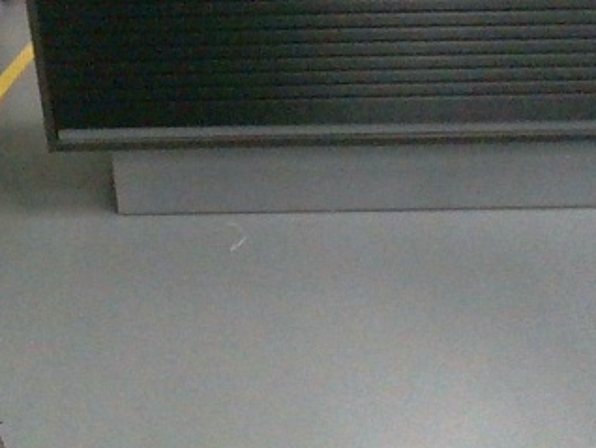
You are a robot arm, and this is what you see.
In the real scene, the surface at x=520, y=70 and the surface at x=572, y=2 are separated by 120 mm, point to point.
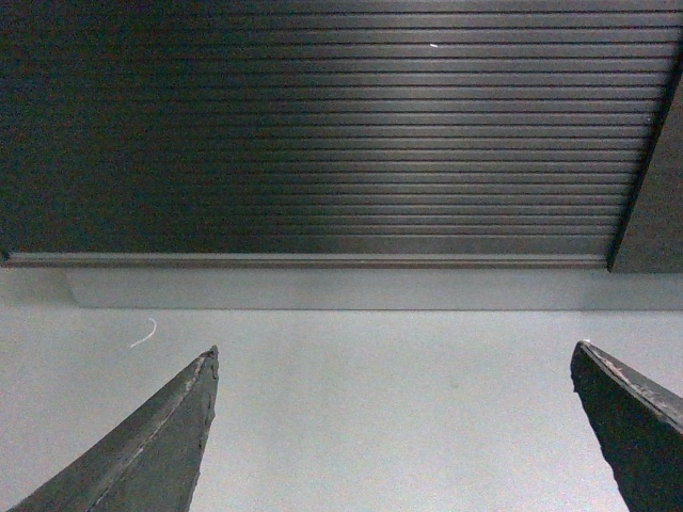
In the real scene, the surface at x=548, y=260 and the surface at x=317, y=111 are separated by 572 mm, point to point.
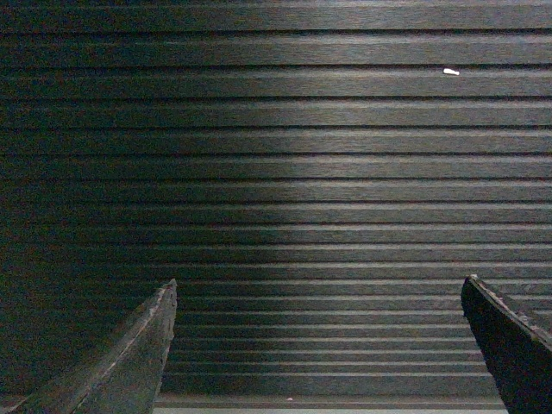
In the real scene, the surface at x=68, y=193 and the surface at x=3, y=176 are separated by 58 mm, point to point.
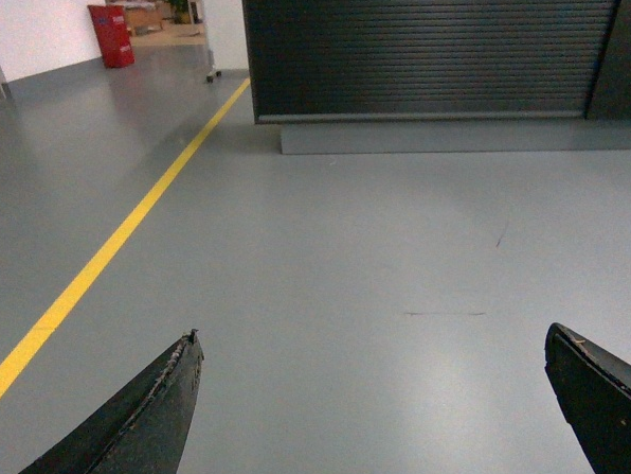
In the real scene, the surface at x=94, y=262 and the surface at x=178, y=153 are separated by 865 mm, point to point.
